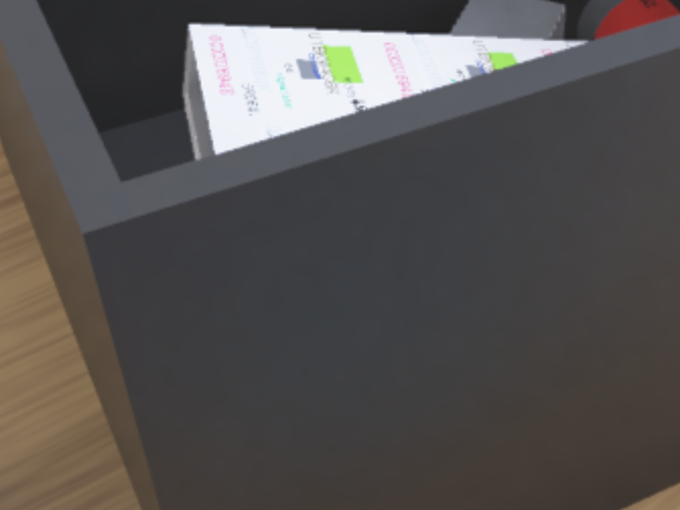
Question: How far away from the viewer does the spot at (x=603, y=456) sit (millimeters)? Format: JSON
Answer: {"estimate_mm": 414}

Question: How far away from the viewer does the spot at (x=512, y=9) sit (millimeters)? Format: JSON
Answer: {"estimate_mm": 602}

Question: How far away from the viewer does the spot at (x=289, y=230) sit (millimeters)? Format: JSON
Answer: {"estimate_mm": 275}

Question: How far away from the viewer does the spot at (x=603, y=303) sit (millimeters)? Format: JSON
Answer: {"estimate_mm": 349}

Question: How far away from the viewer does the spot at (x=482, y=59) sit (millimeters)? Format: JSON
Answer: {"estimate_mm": 517}

